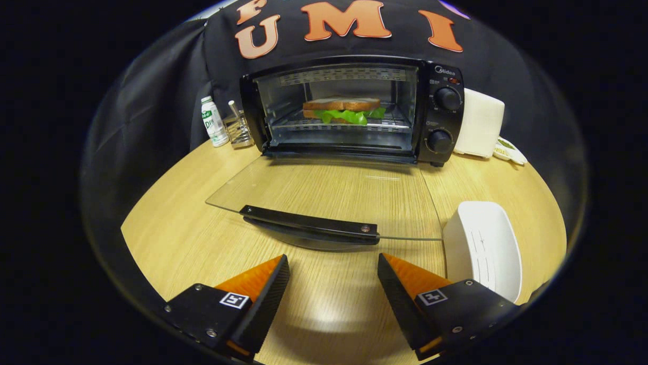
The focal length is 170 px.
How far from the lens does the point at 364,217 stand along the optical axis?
18.9 centimetres

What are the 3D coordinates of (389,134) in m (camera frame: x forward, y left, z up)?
(0.259, -0.105, 0.091)

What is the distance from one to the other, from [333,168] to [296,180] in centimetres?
6.0

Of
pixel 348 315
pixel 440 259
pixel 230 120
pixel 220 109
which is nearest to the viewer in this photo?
pixel 348 315

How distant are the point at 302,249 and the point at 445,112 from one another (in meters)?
0.258

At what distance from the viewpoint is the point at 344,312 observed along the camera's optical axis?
10.7 centimetres

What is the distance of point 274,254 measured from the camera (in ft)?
0.538

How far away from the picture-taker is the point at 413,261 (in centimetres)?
13.7

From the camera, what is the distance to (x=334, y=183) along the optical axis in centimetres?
23.8

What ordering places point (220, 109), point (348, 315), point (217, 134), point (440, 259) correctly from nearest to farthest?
point (348, 315) < point (440, 259) < point (217, 134) < point (220, 109)

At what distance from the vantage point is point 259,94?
8.93 inches

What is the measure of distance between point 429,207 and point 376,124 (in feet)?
0.510

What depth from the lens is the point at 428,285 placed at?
7.4cm

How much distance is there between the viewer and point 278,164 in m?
0.296

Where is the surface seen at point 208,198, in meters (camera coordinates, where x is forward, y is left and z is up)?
(0.255, 0.204, -0.030)

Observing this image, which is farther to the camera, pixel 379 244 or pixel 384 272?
pixel 379 244

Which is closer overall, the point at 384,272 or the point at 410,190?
the point at 384,272

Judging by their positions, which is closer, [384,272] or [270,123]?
[384,272]

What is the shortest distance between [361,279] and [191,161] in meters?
0.548

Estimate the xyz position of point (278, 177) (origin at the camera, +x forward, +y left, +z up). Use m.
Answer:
(0.268, 0.072, 0.008)

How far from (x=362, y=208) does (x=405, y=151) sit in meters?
0.119

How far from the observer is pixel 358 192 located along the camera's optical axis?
0.715 feet

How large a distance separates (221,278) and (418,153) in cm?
31.6
